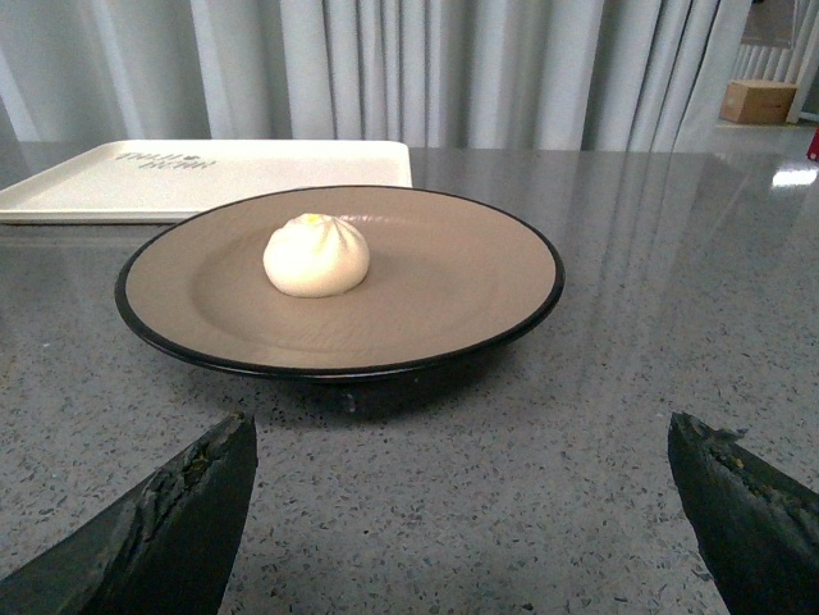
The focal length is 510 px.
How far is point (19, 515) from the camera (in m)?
0.183
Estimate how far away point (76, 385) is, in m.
0.247
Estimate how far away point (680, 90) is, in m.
0.640
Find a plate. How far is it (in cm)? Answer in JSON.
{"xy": [462, 278], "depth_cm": 29.3}
